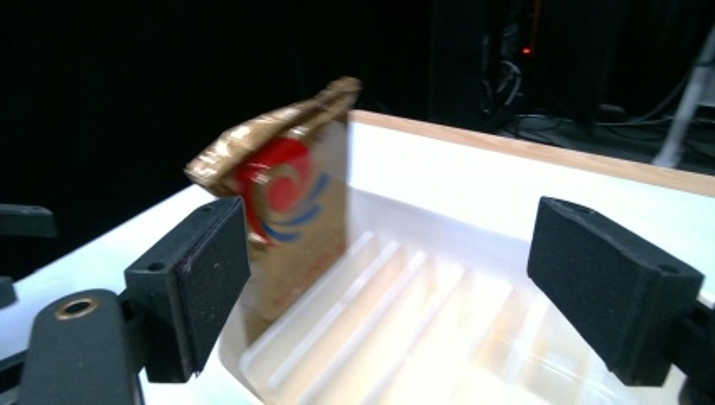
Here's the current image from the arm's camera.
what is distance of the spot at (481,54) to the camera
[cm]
144.0 centimeters, roughly.

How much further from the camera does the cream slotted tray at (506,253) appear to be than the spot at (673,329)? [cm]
Looks like 14.4 centimeters.

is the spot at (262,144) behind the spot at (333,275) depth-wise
Nope.

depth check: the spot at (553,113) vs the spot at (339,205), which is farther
The spot at (553,113) is further away.

